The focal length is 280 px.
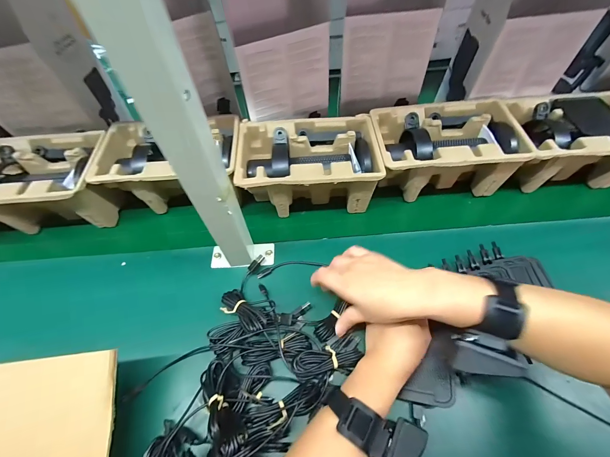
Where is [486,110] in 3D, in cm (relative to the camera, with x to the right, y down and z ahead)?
(32.0, -20.9, 48.9)

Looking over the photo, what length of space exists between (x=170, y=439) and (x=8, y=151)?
1.697ft

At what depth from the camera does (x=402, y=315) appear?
0.289m

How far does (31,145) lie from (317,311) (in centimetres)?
55.0

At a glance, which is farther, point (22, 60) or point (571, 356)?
point (22, 60)

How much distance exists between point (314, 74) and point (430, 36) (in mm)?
192

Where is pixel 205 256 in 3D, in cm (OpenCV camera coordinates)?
(-18.3, 5.2, 50.6)

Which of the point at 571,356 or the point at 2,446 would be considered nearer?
the point at 571,356

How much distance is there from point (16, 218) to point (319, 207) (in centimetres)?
51.2

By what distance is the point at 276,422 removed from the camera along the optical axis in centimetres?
30.7

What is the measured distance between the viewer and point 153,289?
46.1 cm

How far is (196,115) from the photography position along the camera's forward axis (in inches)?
9.19

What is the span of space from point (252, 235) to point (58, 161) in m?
0.363

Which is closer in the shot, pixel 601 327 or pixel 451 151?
pixel 601 327

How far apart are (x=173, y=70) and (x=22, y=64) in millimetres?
476

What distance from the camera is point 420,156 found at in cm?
44.9

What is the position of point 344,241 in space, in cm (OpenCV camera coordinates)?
(6.9, 2.2, 48.3)

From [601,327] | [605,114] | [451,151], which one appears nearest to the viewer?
[601,327]

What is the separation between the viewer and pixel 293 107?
0.494 metres

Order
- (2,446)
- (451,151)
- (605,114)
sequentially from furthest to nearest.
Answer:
1. (2,446)
2. (605,114)
3. (451,151)

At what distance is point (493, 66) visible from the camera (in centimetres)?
44.9

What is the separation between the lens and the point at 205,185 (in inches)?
11.14

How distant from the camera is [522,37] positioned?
16.70 inches
